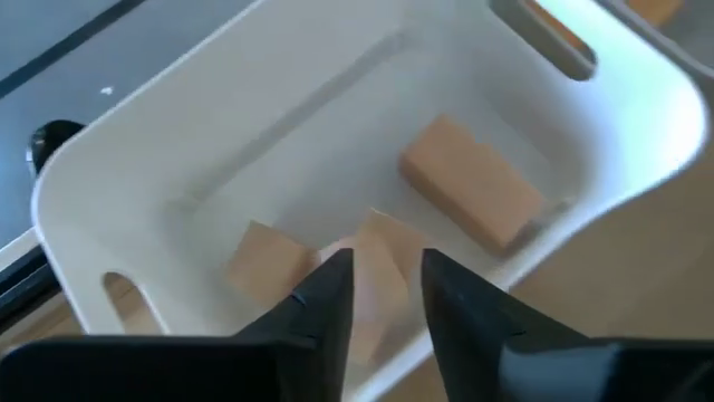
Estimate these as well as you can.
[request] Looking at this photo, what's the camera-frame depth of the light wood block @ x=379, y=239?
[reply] 162 millimeters
